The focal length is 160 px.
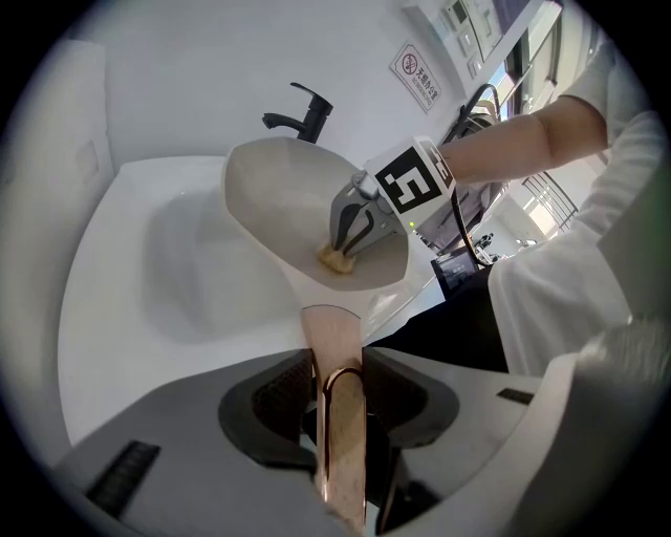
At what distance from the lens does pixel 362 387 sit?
90 mm

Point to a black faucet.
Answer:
(312, 123)

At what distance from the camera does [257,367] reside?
6.2 cm

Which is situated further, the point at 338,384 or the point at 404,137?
the point at 404,137

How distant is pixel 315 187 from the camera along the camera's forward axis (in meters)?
0.311

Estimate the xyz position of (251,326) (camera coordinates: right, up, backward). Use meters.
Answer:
(-0.084, -0.056, -0.141)

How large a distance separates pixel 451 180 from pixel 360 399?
212mm

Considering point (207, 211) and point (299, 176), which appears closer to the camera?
point (207, 211)

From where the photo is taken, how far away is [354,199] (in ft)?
0.665

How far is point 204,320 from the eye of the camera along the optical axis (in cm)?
12.1

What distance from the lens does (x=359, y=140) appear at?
0.401m

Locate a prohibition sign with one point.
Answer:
(418, 74)

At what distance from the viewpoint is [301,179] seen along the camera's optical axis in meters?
0.295

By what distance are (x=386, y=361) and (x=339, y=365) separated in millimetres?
35

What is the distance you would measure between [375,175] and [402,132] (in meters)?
0.521

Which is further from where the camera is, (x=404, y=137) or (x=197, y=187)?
(x=404, y=137)

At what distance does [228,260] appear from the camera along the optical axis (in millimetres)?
164

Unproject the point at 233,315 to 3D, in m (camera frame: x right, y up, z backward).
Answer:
(-0.101, -0.044, -0.138)

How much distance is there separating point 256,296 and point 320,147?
1.022 feet
